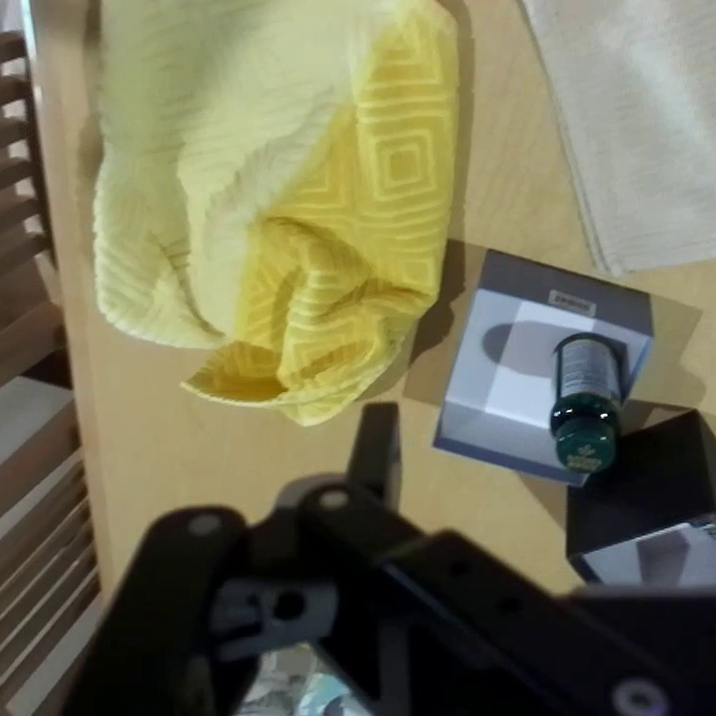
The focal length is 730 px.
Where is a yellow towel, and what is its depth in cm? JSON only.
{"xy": [281, 203], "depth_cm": 49.9}
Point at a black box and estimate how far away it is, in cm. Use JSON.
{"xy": [664, 497], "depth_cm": 53.6}
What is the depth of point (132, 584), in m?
0.095
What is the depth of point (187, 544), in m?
0.103
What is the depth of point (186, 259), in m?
0.551
